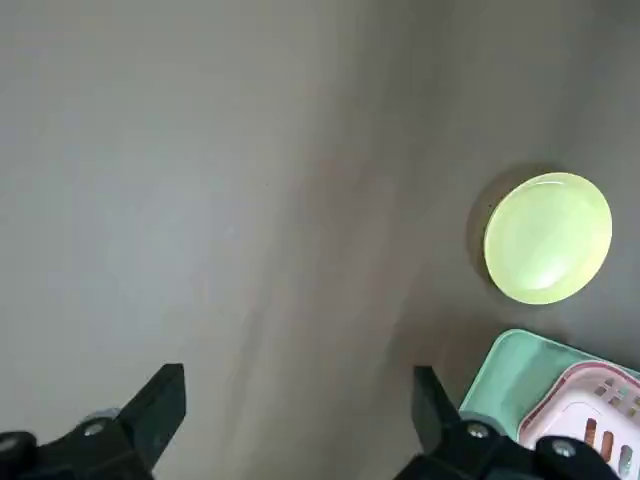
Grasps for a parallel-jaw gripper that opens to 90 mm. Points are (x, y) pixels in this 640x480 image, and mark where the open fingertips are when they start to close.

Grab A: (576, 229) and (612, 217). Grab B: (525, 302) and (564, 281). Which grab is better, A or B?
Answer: A

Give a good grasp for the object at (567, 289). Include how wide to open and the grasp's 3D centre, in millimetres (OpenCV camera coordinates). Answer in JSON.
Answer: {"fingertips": [[559, 198], [573, 167]], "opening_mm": 44, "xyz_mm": [335, -85, 527]}

